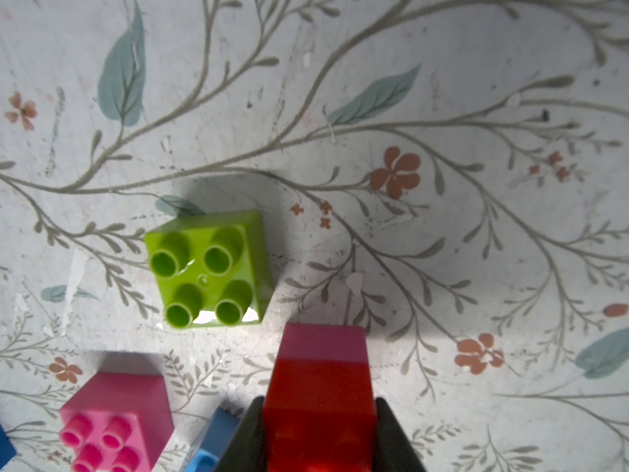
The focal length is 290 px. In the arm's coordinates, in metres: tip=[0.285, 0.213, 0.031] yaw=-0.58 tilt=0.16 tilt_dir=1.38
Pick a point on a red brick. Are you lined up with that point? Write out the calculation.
Red brick: pixel (319, 421)
Where the gripper would land: (325, 413)
Error right in the image: about 0.000 m
Error up in the image: about 0.012 m, ignoring height (the point only appears below the landing spot because of the viewpoint)
Image right, in the arm's axes = (cos(yaw), sin(yaw)) = (cos(-0.58), sin(-0.58)) = (0.836, -0.548)
Image up, in the arm's axes = (-sin(yaw), cos(yaw)) = (0.548, 0.836)
Move = error right * image right + error up * image up = 0.000 * (0.836, -0.548) + 0.012 * (0.548, 0.836) = (0.007, 0.010) m
New position = tip + move = (0.285, 0.213) + (0.007, 0.010) = (0.292, 0.223) m
Length of the move = sqrt(0.007^2 + 0.010^2) = 0.012 m
Lined up (within 0.02 m)? 0.012 < 0.02, so yes
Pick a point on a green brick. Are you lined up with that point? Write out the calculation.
Green brick: pixel (208, 270)
Where the gripper would land: (325, 413)
Error right in the image: about -0.034 m
Error up in the image: about 0.046 m
Image right, in the arm's axes = (cos(yaw), sin(yaw)) = (cos(-0.58), sin(-0.58)) = (0.836, -0.548)
Image up, in the arm's axes = (-sin(yaw), cos(yaw)) = (0.548, 0.836)
Move = error right * image right + error up * image up = -0.034 * (0.836, -0.548) + 0.046 * (0.548, 0.836) = (-0.003, 0.057) m
New position = tip + move = (0.285, 0.213) + (-0.003, 0.057) = (0.282, 0.270) m
Length of the move = sqrt((-0.003)^2 + 0.057^2) = 0.057 m
Lined up (within 0.02 m)? 0.057 >= 0.02, so no
